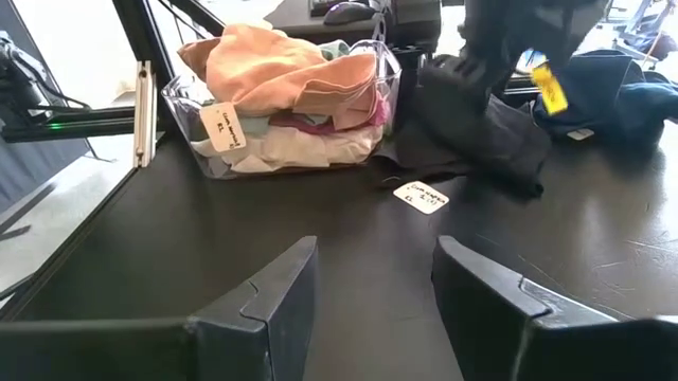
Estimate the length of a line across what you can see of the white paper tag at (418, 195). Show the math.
Actual span ≈ 4.9 cm
Opposite edges: (401, 185), (440, 208)
Span in the image = √((440 - 401)² + (208 - 185)²) = 45 px
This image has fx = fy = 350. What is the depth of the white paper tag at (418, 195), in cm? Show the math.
Distance from the camera = focal length · actual span / span in the image = 350 · 4.9 / 45 = 38.1 cm
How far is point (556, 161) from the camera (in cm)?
39.4
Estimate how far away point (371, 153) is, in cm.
41.4
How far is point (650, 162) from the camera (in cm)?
38.1
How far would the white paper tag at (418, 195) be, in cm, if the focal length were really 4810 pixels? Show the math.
Distance from the camera = focal length · actual span / span in the image = 4810 · 4.9 / 45 = 523.8 cm
